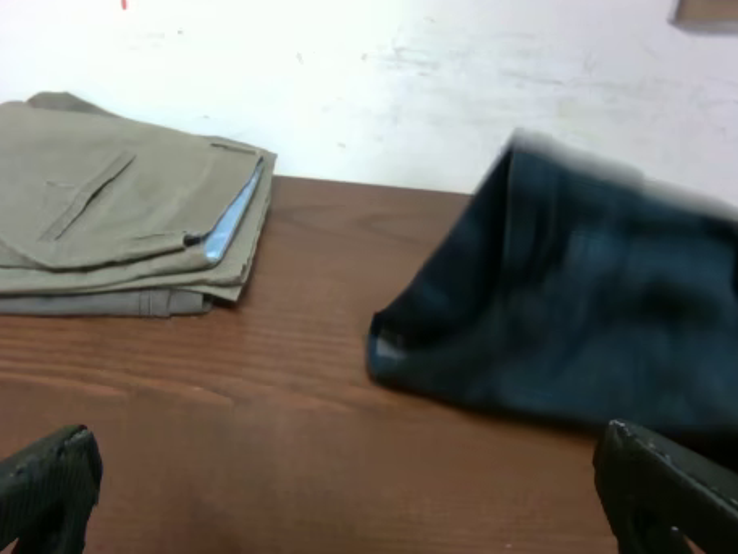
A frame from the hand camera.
Input: Is the gripper more to the left than the black garment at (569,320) is? Answer yes or no.
Output: yes
Input: Estimate how much forward motion is left before the fingertips draw level with the black garment.
Output: 21.1 centimeters
